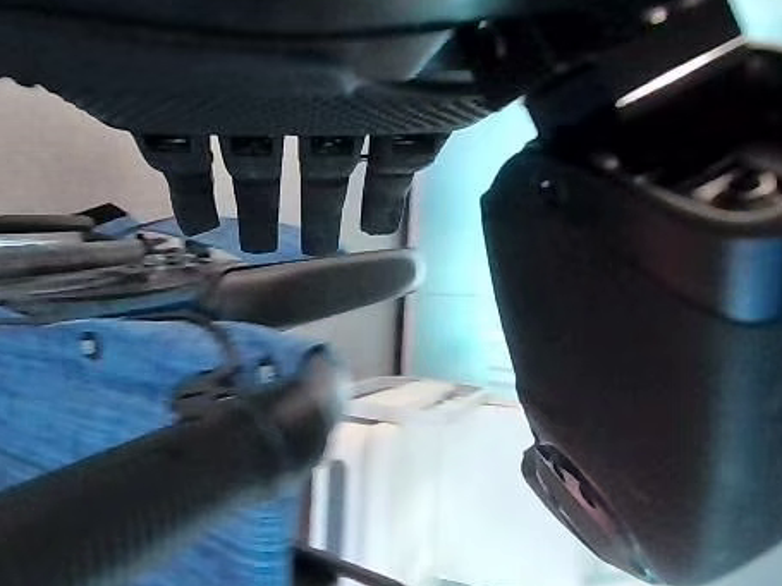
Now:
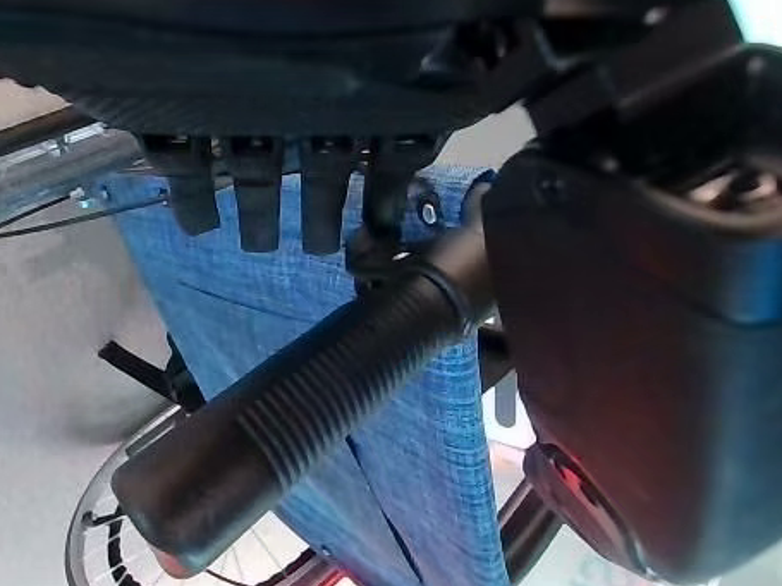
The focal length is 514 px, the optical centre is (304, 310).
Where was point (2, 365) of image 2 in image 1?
out of view
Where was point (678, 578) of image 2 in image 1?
on the gripper
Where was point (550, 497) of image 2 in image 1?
on the gripper
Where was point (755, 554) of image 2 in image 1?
on the gripper
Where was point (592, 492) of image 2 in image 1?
on the gripper
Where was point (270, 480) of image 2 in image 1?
on the gripper
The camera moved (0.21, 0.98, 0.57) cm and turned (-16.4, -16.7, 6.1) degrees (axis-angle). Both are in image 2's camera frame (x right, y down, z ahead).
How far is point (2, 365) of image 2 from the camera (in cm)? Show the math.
Same point in image 1: out of view, so can't triangulate
Depth by eye ≈ 74.7 cm
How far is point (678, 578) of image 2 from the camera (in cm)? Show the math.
Same point in image 1: it moves with the camera, so can't triangulate
Depth by eye ≈ 6.7 cm
